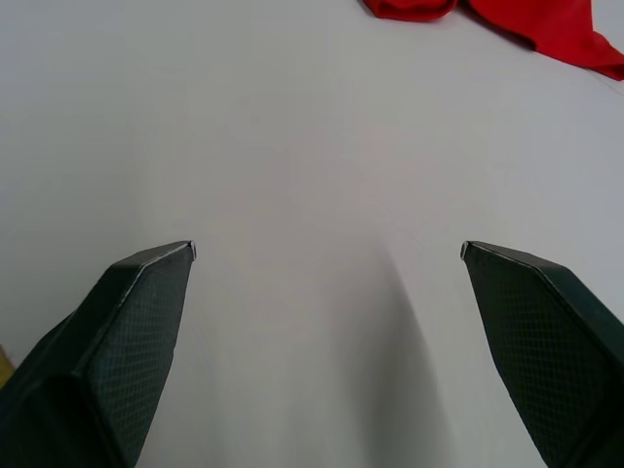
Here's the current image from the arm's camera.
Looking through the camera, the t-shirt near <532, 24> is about 28 cm away.
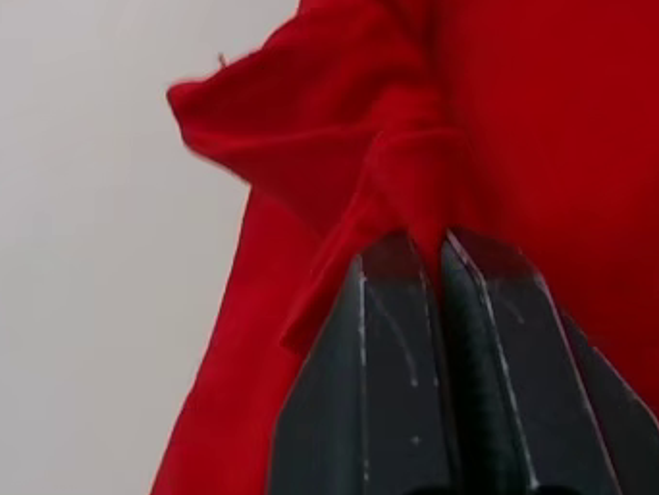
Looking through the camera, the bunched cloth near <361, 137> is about 12 cm away.
